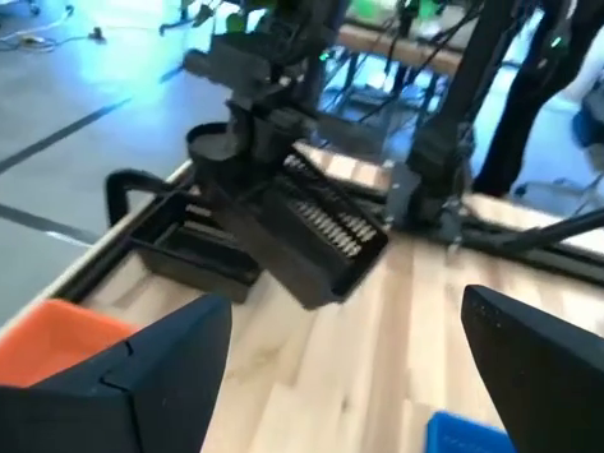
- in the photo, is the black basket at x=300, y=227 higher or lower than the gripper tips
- higher
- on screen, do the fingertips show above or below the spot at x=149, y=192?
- below
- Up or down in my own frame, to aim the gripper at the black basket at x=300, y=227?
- down
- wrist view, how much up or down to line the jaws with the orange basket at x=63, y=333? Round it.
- down: 15 centimetres
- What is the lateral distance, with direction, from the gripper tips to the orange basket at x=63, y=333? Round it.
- left: 23 centimetres
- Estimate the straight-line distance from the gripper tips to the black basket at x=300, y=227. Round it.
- ~27 centimetres
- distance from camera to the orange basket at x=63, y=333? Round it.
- ~36 centimetres
